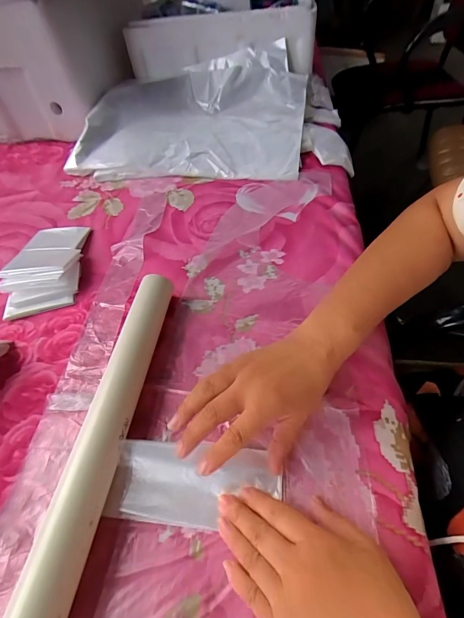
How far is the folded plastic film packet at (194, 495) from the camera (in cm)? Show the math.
Opposite edges: (114, 474), (281, 495)
Physical size ≈ 14.2 cm
Apparent size = sqrt((281 - 114)^2 + (495 - 474)^2) = 168 px
Focal length ≈ 330 px
Distance from the camera = focal length * physical size / apparent size = 330 * 14.2 / 168 = 27.9 cm
